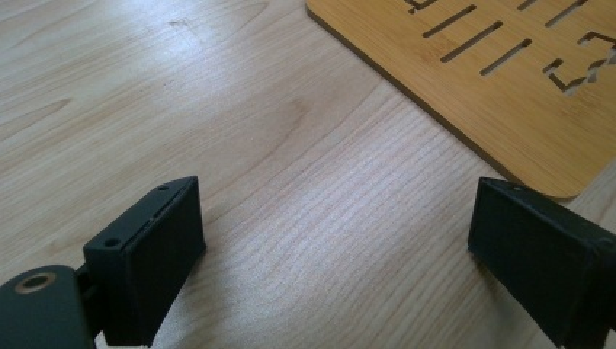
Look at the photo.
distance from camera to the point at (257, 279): 9.3 cm
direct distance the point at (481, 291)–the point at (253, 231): 7.0 cm
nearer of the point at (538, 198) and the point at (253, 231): the point at (538, 198)
